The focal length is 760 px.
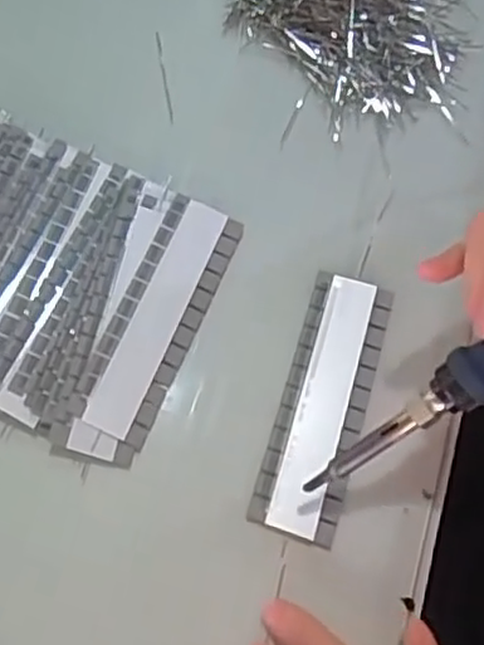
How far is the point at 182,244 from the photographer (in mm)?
383

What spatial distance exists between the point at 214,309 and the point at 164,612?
138 mm

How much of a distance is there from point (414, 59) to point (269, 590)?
30.0cm

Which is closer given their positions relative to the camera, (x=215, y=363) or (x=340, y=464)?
(x=340, y=464)

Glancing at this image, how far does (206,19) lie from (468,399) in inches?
10.77

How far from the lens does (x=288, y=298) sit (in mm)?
389

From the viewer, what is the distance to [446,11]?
1.511 ft

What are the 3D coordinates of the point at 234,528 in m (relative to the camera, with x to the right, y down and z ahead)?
(-0.004, 0.090, 0.348)

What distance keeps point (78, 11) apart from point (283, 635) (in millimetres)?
348

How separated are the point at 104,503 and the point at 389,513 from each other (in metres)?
0.127

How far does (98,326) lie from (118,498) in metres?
0.079

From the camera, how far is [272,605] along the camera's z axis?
33.0cm

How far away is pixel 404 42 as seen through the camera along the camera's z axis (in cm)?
44.8

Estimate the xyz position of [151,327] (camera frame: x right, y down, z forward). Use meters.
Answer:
(-0.044, 0.002, 0.368)

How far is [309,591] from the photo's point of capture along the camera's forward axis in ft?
1.137

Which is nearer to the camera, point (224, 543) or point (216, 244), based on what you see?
point (224, 543)

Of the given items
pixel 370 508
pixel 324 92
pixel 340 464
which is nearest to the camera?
pixel 340 464

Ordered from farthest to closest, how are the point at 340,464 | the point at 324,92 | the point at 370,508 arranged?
the point at 324,92 → the point at 370,508 → the point at 340,464

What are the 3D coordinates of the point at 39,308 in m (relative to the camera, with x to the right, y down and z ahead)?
(-0.097, -0.007, 0.360)

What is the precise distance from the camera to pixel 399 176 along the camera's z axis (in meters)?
0.420

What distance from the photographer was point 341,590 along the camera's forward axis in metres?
0.347

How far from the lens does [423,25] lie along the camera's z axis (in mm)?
454
